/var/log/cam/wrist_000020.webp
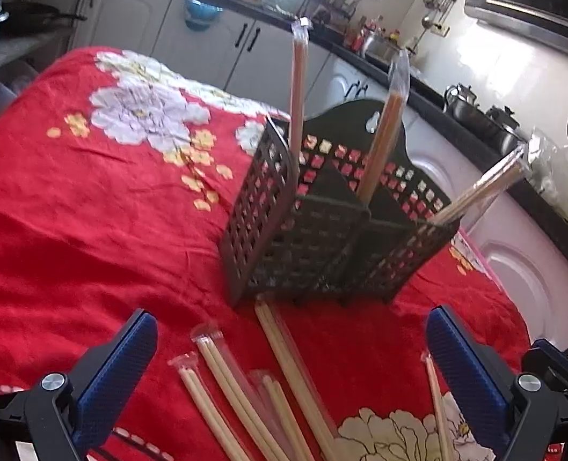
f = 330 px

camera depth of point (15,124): 10.2 in
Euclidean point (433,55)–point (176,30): 55.3 in
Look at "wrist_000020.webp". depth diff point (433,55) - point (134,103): 47.3 in
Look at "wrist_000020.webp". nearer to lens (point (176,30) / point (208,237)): point (208,237)
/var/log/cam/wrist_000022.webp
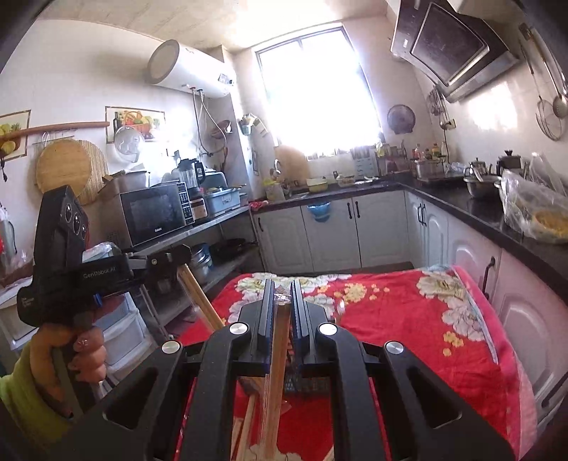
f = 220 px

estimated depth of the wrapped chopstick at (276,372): 4.3 in
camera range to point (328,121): 80.4 in
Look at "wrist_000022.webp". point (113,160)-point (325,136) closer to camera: point (113,160)
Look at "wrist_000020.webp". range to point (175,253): 9.6 in
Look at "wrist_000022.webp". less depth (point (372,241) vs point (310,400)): point (310,400)
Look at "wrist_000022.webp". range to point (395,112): 65.4 in
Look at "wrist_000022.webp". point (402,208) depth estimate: 57.3 in
